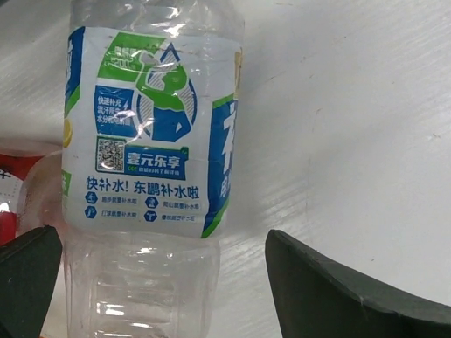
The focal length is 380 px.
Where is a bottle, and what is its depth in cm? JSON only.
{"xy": [156, 37], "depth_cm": 12.0}
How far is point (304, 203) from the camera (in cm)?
19.1
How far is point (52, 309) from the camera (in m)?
0.20
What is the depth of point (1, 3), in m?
0.18
